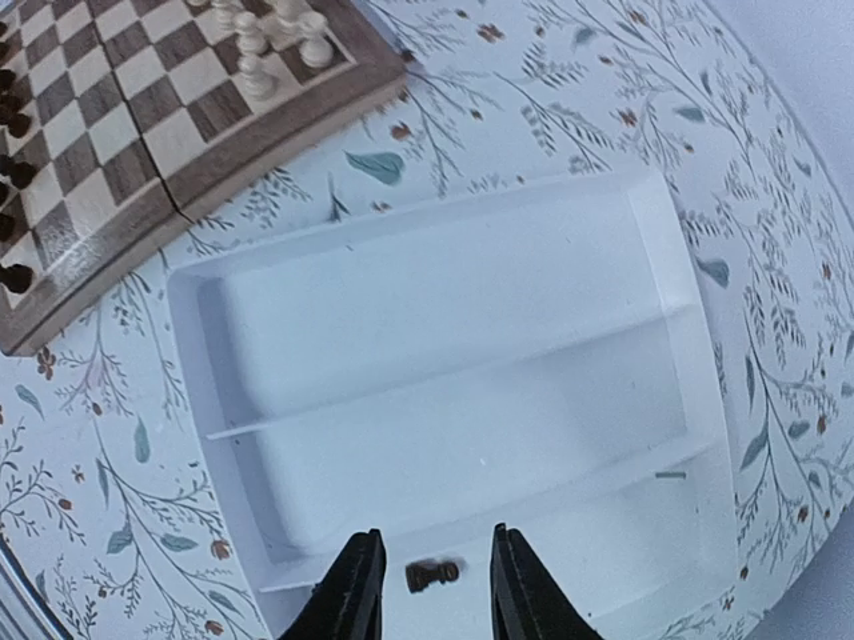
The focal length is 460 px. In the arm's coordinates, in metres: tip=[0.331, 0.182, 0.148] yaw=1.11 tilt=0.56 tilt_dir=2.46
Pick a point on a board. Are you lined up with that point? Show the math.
Board: pixel (147, 134)
Where the gripper would land: (398, 447)
Error right in the picture ≈ -0.139 m
Error up in the picture ≈ 0.165 m
Picture right, in the arm's axes = (cos(yaw), sin(yaw)) = (cos(1.11), sin(1.11)) = (0.445, 0.896)
Picture up, in the arm's axes = (-sin(yaw), cos(yaw)) = (-0.896, 0.445)
Move = error right × picture right + error up × picture up = -0.139 × (0.445, 0.896) + 0.165 × (-0.896, 0.445) = (-0.210, -0.051) m
Goal = tip + move = (0.331, 0.182) + (-0.210, -0.051) = (0.121, 0.131) m
Length of the move = √((-0.210)² + (-0.051)²) = 0.216 m
Lined up (within 0.02 m)? 0.216 ≥ 0.02, so no
